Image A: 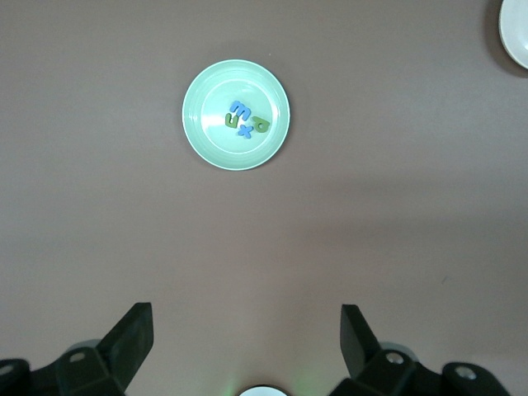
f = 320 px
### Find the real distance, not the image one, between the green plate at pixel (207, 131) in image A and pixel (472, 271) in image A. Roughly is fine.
607 mm

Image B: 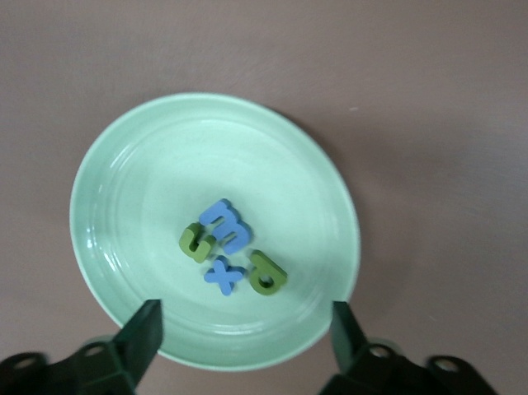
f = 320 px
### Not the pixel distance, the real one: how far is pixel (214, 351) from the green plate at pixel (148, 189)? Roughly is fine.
133 mm

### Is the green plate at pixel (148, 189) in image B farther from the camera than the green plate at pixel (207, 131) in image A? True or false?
false

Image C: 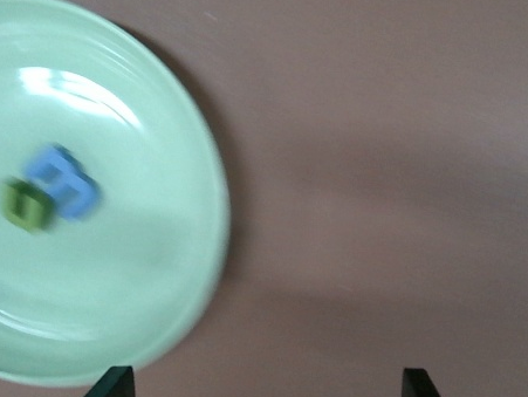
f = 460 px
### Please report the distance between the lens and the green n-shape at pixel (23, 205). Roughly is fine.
252 mm

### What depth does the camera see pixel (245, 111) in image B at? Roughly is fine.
191 mm

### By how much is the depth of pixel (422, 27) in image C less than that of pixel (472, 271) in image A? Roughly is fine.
426 mm

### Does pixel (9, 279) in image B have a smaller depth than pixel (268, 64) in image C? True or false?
false

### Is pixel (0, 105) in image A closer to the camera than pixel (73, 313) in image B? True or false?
false

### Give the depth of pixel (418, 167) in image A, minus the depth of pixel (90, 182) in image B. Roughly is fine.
400 mm

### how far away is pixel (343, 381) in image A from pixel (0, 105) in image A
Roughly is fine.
800 mm

